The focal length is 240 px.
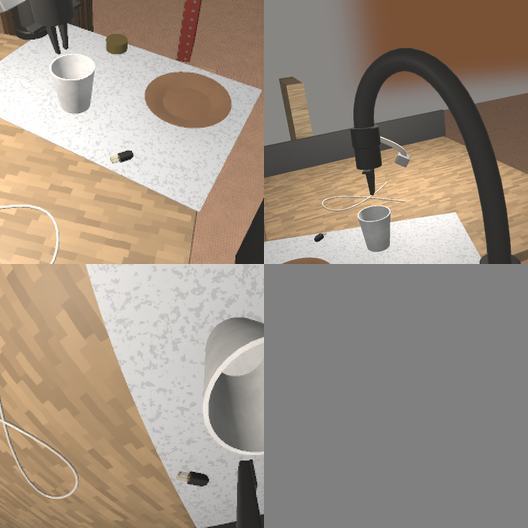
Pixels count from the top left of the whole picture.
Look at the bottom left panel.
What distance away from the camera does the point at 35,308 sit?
213 millimetres

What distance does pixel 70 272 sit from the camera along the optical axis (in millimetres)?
190

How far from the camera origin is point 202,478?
0.282m

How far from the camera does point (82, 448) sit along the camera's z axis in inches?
11.77

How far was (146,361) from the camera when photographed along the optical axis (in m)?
0.220

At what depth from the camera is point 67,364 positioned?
0.238m

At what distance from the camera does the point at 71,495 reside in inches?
14.42

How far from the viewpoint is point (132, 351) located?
0.714 feet
